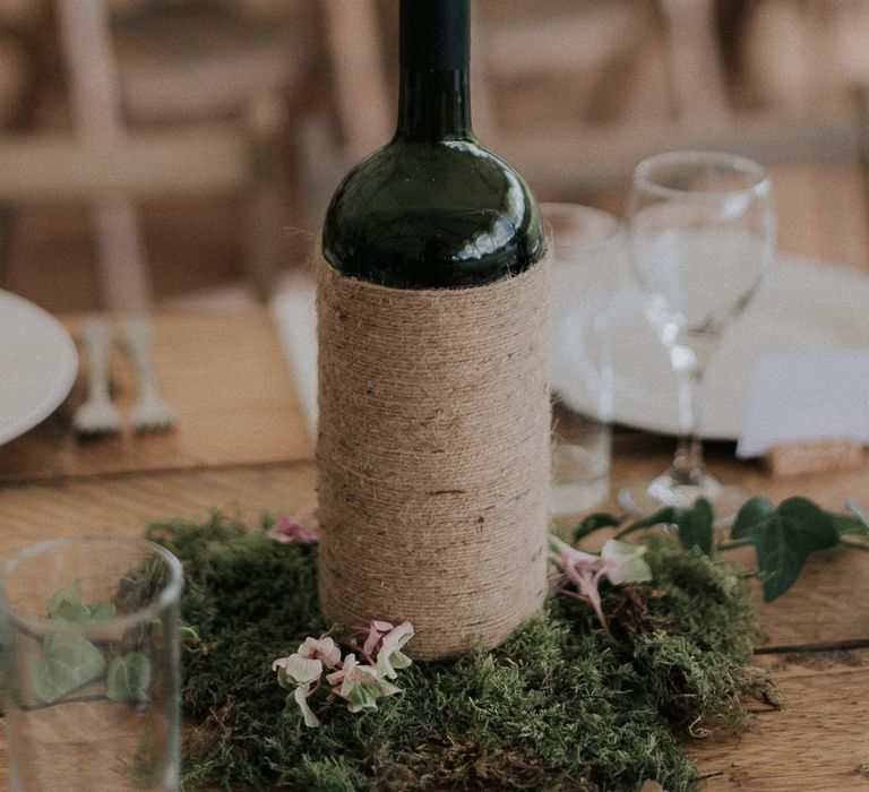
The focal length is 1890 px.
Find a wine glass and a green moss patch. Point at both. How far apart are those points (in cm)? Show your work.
Wine glass: pixel (694, 291), depth ≈ 85.9 cm
Green moss patch: pixel (466, 699), depth ≈ 70.5 cm
Gap in the image plane ≈ 19.2 cm
Depth gap = 85.9 - 70.5 = 15.4 cm
Total distance = sqrt(gap in the image plane^2 + depth gap^2) = sqrt(19.2^2 + 15.4^2) = 24.6 cm
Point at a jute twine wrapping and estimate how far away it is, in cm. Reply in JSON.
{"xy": [432, 457], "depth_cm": 70.2}
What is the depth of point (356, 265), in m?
0.691
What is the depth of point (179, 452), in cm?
92.7
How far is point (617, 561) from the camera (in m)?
0.768
